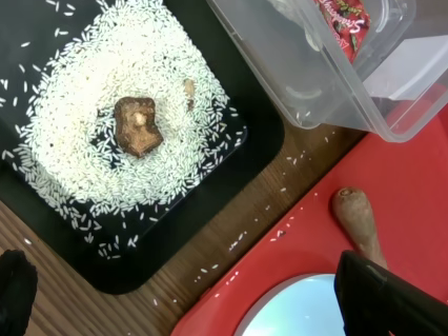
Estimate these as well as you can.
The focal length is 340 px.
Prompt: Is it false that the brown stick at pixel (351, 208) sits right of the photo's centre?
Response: No

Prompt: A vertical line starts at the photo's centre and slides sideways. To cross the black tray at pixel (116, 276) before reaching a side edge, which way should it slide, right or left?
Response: Left

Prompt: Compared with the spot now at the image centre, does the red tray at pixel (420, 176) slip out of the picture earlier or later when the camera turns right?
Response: Later

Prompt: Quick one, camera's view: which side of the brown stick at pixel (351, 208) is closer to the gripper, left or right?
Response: Left

